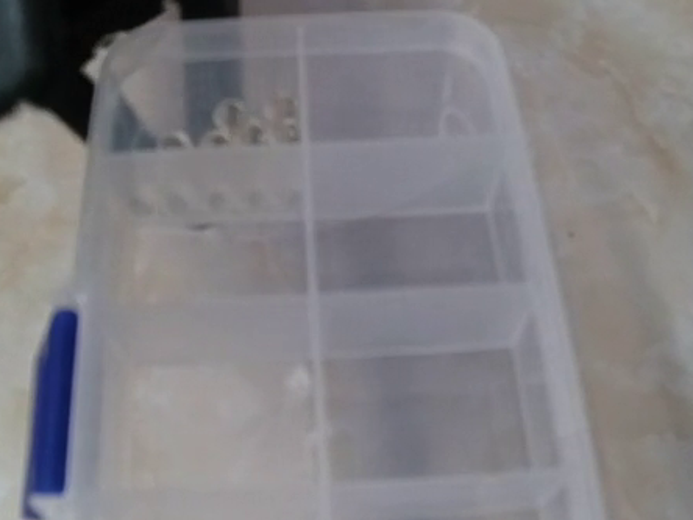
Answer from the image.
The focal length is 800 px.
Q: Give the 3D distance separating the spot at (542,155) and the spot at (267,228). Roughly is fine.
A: The estimated distance from the spot at (267,228) to the spot at (542,155) is 4 in.
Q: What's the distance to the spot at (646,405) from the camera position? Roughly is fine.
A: From the look of it, the spot at (646,405) is 8 in from the camera.
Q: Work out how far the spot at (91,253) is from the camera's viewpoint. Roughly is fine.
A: The z-distance from the camera to the spot at (91,253) is 4 in.
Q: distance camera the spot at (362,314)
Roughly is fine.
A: The distance between the camera and the spot at (362,314) comes out to 4 in.
